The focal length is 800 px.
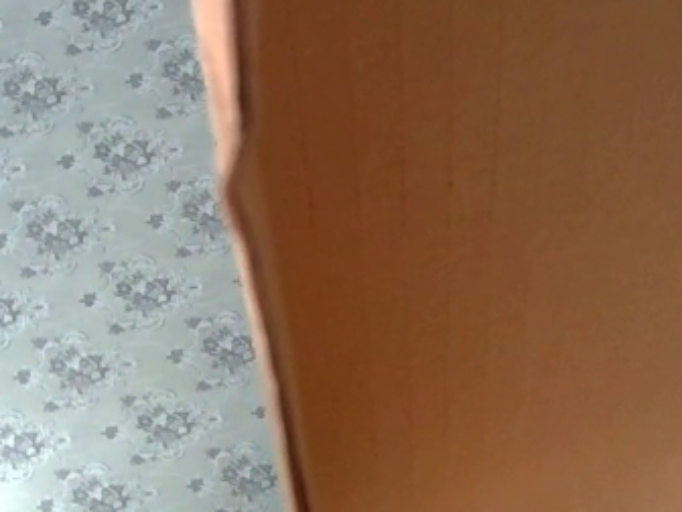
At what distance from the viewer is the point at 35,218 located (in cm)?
65.4

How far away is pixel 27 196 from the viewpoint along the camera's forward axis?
652mm

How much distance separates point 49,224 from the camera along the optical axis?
2.150 feet

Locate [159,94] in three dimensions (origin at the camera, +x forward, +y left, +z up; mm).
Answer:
(652, 149, 132)

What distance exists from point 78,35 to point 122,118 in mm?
75

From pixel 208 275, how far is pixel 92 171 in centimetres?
12.7

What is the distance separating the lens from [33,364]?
665mm

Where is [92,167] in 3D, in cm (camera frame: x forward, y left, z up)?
(65.4, 20.5, 7.3)

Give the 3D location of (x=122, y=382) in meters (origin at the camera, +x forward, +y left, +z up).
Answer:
(0.672, 0.185, -0.108)

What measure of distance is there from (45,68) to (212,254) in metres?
0.202

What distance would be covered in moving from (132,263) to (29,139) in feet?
0.428

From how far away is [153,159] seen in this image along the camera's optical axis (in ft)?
2.154

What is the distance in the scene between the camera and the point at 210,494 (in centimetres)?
68.6

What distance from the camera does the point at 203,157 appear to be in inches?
25.94

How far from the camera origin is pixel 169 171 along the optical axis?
658 mm

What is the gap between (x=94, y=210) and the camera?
2.155ft
